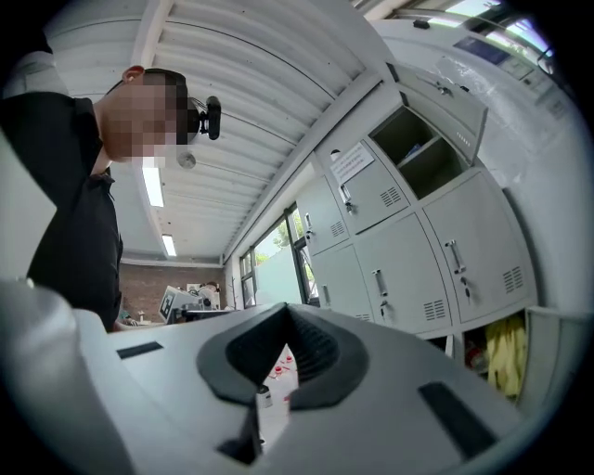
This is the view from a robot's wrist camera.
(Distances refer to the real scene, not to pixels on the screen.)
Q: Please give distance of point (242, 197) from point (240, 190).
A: 0.6 feet
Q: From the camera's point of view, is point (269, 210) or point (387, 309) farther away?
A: point (269, 210)
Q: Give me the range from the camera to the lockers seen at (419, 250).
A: 1.3 feet
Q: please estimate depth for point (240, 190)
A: 7.2 feet
